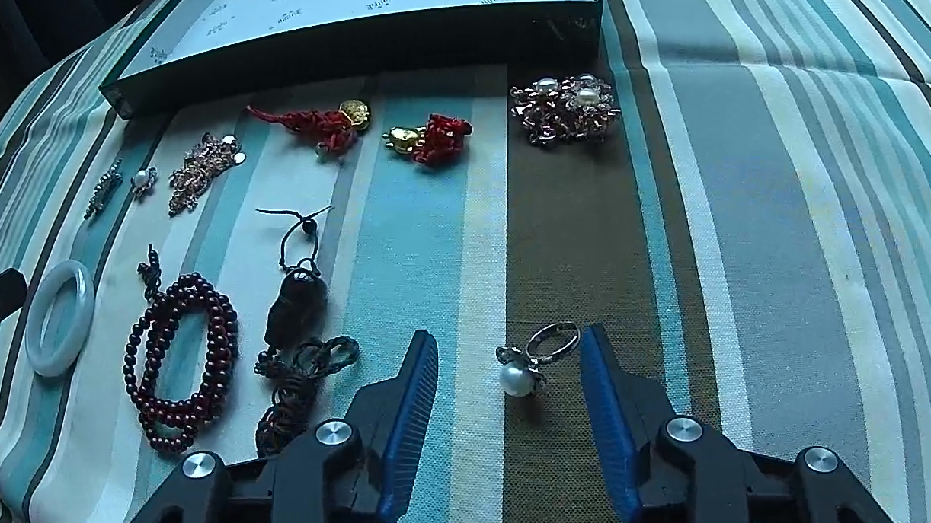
the sparkly brooch @ x=577, y=107 distance from viewpoint = 0.183 meters
the sparkly brooch @ x=577, y=107 estimated length = 0.044 meters
the striped teal cloth @ x=831, y=224 depth estimate = 0.158 meters
